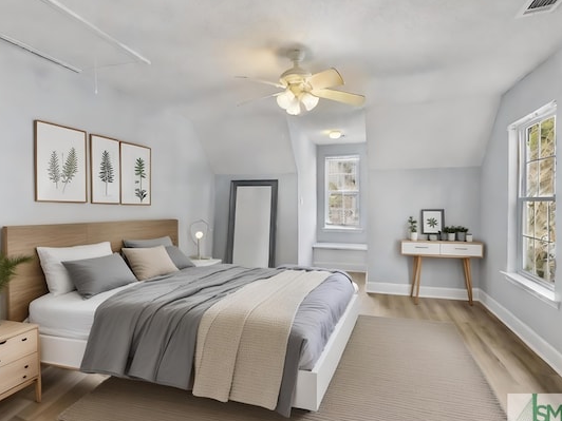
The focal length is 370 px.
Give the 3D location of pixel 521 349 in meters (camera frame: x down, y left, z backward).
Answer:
(1.23, -2.11, -3.25)

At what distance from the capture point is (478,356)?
10.3 feet

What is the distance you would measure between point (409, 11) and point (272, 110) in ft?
8.44

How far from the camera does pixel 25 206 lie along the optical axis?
116 inches

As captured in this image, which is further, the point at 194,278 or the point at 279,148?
the point at 279,148

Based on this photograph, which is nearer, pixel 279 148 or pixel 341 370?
pixel 341 370

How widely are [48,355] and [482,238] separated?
4936 millimetres

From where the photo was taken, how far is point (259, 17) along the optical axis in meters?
2.40

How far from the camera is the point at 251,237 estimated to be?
5840 mm

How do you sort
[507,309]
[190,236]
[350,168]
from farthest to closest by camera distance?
[350,168] > [190,236] > [507,309]

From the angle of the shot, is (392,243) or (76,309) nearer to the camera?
(76,309)

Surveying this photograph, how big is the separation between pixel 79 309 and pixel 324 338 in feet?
5.63

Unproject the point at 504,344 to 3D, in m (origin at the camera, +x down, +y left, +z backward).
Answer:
(1.23, -2.04, -3.38)

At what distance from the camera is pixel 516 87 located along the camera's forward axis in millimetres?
3763

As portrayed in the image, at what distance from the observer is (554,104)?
10.1ft

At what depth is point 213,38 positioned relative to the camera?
2720 mm

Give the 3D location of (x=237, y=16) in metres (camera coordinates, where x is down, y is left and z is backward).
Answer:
(-1.26, 0.28, -2.39)

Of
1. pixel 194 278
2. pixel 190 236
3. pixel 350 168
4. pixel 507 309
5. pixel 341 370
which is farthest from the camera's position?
pixel 350 168

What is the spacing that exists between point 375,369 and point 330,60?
8.36ft

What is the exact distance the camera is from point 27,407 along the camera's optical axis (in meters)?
2.35

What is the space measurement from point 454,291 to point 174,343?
4148 mm

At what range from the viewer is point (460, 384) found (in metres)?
2.61

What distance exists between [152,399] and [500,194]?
4059 millimetres
